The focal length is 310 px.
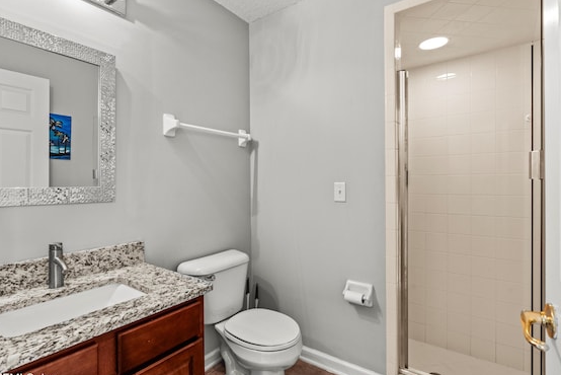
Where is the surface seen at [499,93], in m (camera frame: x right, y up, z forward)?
(1.28, 0.55, 1.87)

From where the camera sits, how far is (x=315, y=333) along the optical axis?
2059 millimetres

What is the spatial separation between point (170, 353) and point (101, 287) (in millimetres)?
422

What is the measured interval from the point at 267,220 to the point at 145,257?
2.89 feet

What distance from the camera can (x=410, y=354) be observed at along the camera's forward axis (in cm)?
183

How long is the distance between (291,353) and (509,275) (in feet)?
4.53

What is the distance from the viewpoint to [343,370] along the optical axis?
76.0 inches

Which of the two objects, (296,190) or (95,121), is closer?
(95,121)

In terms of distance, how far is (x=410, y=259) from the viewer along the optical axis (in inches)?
74.1

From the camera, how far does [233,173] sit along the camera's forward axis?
2.16m

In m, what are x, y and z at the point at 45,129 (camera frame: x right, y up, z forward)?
(-0.98, 0.24, 1.26)

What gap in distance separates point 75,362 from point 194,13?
73.1 inches

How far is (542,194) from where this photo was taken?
4.97ft

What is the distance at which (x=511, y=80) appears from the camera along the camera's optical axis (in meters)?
1.78

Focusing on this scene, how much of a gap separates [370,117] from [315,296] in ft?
3.85

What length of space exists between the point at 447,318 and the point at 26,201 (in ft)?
8.05

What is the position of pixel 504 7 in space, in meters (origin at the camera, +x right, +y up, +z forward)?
(1.11, 0.89, 1.57)

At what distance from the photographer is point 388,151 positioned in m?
1.75

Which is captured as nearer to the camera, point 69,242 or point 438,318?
point 69,242

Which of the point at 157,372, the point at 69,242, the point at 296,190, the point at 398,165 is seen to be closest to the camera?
the point at 157,372

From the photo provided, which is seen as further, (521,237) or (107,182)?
(521,237)

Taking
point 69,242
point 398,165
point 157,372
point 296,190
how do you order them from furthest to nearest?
1. point 296,190
2. point 398,165
3. point 69,242
4. point 157,372

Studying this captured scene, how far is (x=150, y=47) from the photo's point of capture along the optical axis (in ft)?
5.35
